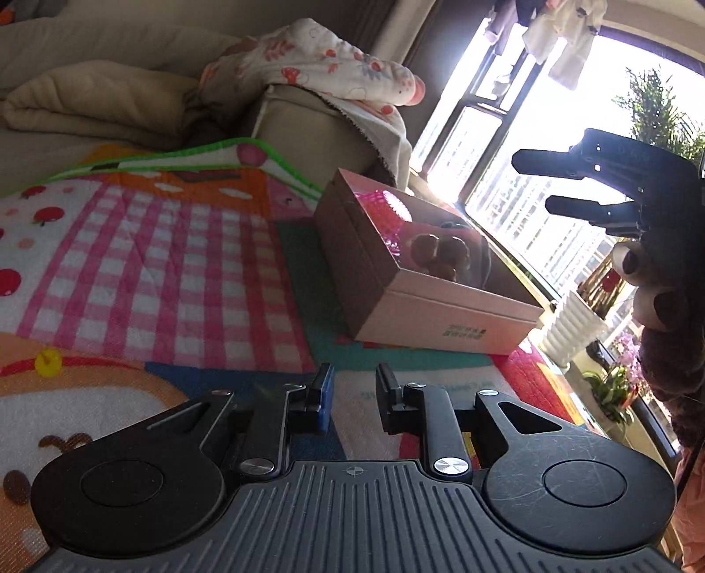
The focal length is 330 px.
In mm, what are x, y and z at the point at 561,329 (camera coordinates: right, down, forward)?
(1088, 197, 1467)

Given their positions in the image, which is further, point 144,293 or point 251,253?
point 251,253

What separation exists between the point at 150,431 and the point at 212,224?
256mm

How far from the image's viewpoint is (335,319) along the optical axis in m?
0.259

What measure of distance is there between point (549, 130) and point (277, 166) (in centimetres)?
259.3

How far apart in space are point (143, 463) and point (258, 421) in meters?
0.032

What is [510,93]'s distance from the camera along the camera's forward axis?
2267 mm

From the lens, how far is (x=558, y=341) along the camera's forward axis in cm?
148.4

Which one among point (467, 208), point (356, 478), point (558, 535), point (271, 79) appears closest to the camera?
point (558, 535)

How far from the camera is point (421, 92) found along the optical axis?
53.6 centimetres

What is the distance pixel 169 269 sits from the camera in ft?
0.708

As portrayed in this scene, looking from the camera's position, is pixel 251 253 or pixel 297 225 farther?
pixel 297 225

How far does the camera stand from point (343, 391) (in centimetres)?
20.5

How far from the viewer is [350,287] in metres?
0.266

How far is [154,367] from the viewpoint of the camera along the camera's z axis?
0.154 metres

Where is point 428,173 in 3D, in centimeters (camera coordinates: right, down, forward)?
(81.3, -127.0, 332.3)

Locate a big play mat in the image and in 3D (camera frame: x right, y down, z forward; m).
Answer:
[146, 265], at (-0.150, -0.019, 0.205)

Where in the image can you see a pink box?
[441,309]

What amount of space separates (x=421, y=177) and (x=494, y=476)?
350.9cm
